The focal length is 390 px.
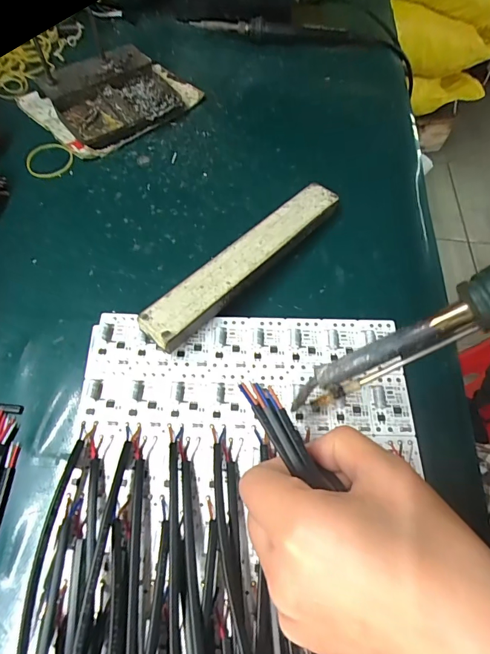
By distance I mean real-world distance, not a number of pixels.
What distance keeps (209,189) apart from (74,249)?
128 mm

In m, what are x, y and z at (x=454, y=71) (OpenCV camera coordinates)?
(0.628, -0.764, 1.173)

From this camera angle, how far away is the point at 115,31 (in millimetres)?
460

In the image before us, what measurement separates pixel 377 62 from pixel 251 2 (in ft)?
0.53

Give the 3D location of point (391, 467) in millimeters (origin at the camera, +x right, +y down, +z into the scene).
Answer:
(64, 61, 172)

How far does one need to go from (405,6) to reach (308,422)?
4.072 feet

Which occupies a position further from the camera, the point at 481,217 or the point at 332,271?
the point at 481,217

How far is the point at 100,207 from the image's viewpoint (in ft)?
1.11

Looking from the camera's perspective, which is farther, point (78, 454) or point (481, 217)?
point (481, 217)

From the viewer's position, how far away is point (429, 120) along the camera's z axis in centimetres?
127.2

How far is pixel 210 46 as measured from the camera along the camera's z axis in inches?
18.32

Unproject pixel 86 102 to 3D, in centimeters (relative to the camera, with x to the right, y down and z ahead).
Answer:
(-15.5, -22.0, 38.4)

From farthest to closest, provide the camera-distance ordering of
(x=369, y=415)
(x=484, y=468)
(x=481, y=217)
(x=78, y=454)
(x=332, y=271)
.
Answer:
(x=481, y=217) → (x=484, y=468) → (x=332, y=271) → (x=369, y=415) → (x=78, y=454)

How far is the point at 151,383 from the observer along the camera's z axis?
0.25 meters

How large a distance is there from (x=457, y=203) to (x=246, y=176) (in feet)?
4.23

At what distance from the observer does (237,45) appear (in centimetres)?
47.1

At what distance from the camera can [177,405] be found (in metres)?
0.24

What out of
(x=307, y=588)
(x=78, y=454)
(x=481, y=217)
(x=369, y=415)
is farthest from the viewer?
(x=481, y=217)

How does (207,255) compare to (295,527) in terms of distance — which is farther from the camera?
(207,255)

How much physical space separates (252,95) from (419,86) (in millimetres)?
1018

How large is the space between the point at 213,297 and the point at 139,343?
59 mm

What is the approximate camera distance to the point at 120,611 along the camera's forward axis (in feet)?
0.60

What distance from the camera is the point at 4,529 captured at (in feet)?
0.72
